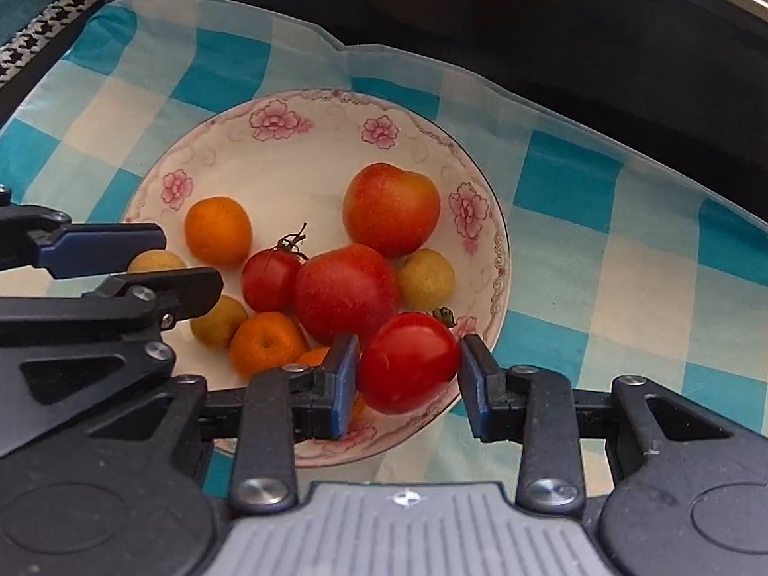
The red tomato near (410, 361) and the white flowered plate differ in depth, and the closer of them is the red tomato.
To grasp the red tomato near (410, 361), the gripper must open about 3.2 cm.
